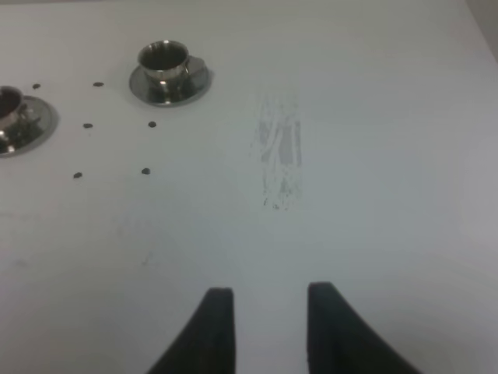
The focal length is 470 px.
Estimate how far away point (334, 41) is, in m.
0.610
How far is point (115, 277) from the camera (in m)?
0.398
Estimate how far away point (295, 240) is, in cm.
41.3
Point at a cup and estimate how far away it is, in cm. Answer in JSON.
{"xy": [163, 60], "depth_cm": 55.4}
